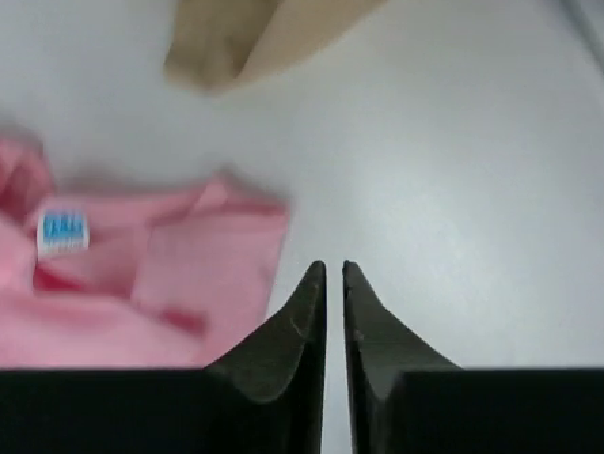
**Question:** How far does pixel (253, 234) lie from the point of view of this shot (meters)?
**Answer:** 0.323 meters

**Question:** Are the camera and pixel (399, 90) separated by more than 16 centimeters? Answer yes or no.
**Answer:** yes

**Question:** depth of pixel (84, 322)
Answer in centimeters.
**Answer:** 33.1 centimeters

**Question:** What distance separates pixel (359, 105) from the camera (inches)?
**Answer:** 12.2 inches

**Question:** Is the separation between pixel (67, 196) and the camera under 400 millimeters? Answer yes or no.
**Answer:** yes

